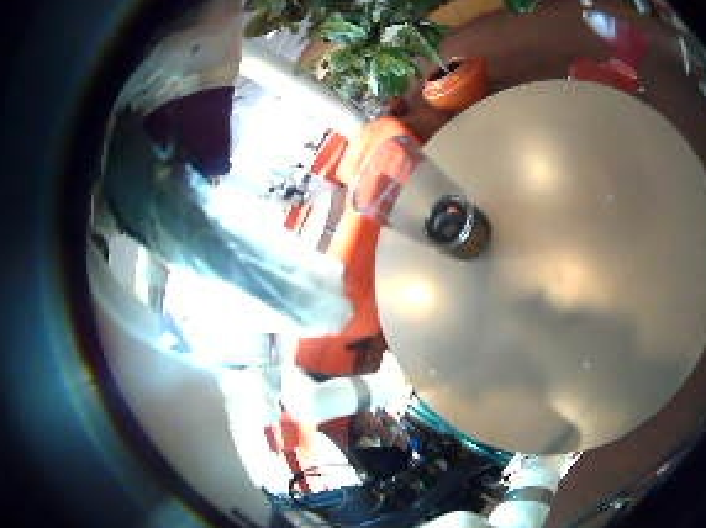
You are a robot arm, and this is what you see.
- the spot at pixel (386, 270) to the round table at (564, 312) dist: 0.448 m
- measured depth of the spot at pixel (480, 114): 0.342 m
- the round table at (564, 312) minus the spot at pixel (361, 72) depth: -1.186 m
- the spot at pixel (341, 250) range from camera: 1.098 m
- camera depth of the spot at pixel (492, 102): 0.305 m
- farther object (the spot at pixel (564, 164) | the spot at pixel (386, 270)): The spot at pixel (386, 270)
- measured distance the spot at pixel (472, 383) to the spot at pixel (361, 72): 2.438 m
